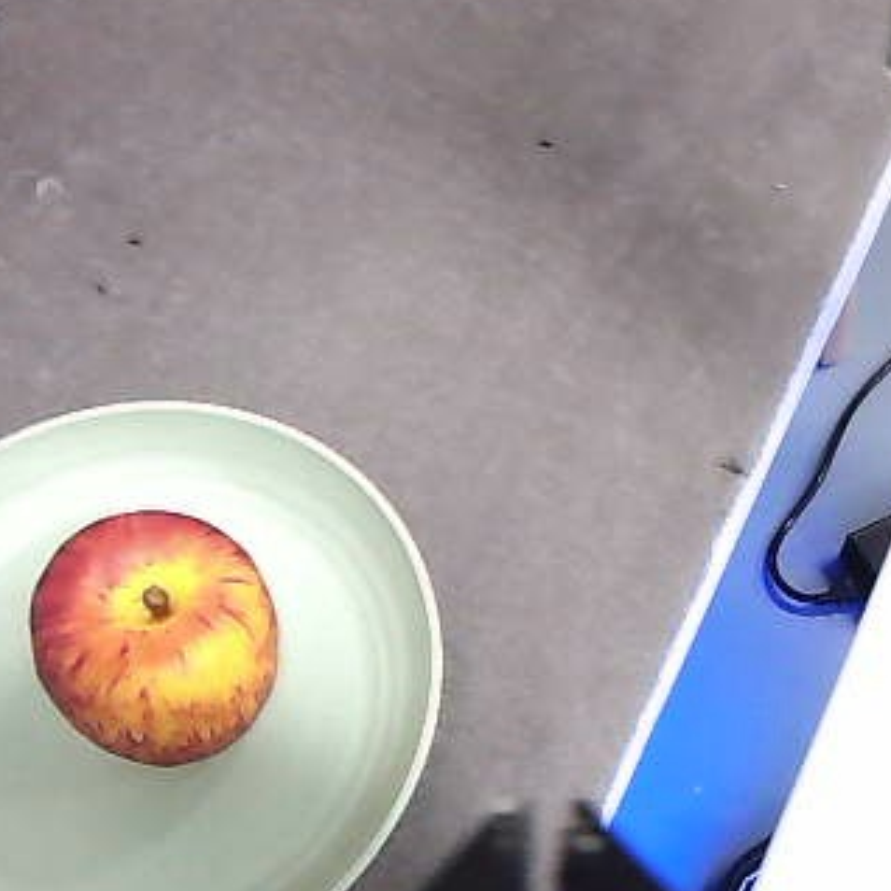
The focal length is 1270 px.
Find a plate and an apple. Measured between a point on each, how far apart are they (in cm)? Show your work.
Plate: pixel (40, 872), depth ≈ 39.5 cm
Apple: pixel (152, 612), depth ≈ 37.2 cm
Gap across the image ≈ 9.1 cm
Depth gap = 39.5 − 37.2 = 2.3 cm
Straight-line distance = √(gap across the image² + depth gap²) = √(9.1² + 2.3²) = 9.4 cm
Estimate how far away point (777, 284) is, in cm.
47.4
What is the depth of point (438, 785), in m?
0.405
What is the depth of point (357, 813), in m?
0.401
